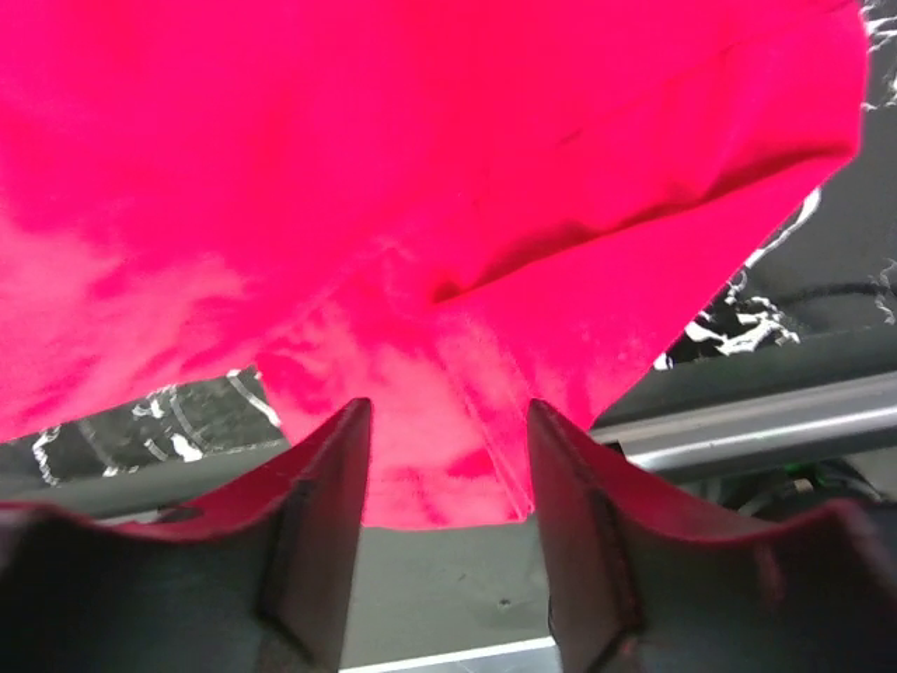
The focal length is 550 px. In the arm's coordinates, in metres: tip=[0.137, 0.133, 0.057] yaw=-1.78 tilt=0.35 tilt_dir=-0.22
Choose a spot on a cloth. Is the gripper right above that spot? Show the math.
Cloth: pixel (456, 211)
Going straight down, the gripper lands at: (448, 335)
Error right in the picture ~ 0.003 m
Error up in the picture ~ 0.043 m
Picture right, in the arm's axes = (cos(yaw), sin(yaw)) = (cos(-1.78), sin(-1.78)) = (-0.208, -0.978)
Picture up, in the arm's axes = (-sin(yaw), cos(yaw)) = (0.978, -0.208)
Move = error right * picture right + error up * picture up = 0.003 * (-0.208, -0.978) + 0.043 * (0.978, -0.208) = (0.041, -0.012) m
New position = tip + move = (0.137, 0.133) + (0.041, -0.012) = (0.178, 0.121) m
Distance to move = sqrt(0.041**2 + (-0.012)**2) = 0.043 m
Lined up (within 0.02 m)? 0.043 >= 0.02, so no
